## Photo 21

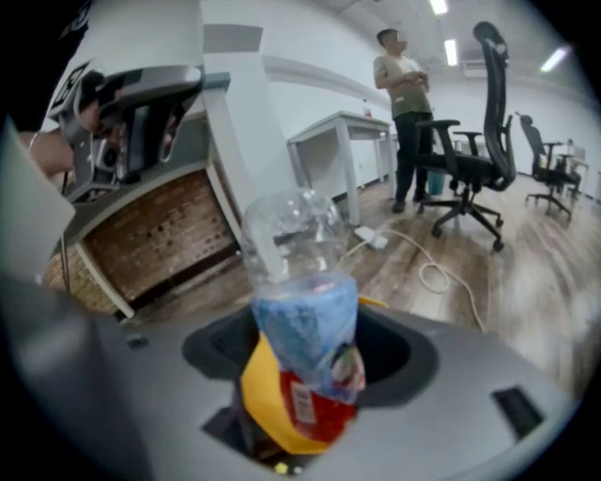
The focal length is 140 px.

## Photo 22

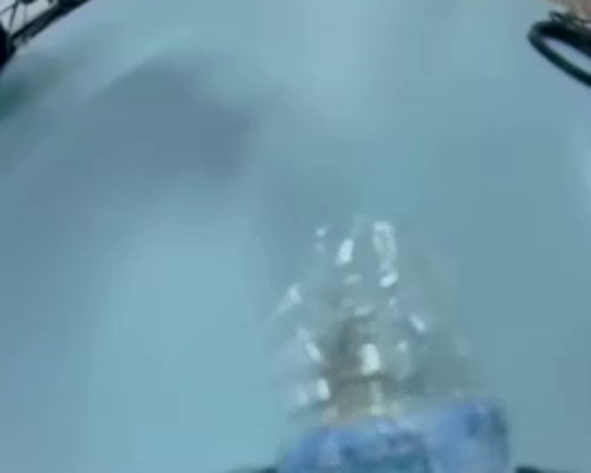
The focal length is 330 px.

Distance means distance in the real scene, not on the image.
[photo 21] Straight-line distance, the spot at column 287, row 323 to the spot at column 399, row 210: 1311 mm.
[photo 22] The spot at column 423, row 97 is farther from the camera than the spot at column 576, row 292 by 95 mm.
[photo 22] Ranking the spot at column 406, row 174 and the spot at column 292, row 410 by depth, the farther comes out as the spot at column 406, row 174.
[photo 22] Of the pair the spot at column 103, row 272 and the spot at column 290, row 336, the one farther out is the spot at column 103, row 272.
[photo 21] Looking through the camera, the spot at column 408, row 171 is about 917 mm away.
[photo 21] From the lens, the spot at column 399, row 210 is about 1054 mm away.
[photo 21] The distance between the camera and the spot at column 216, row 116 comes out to 211 mm.
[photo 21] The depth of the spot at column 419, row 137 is 746 mm.
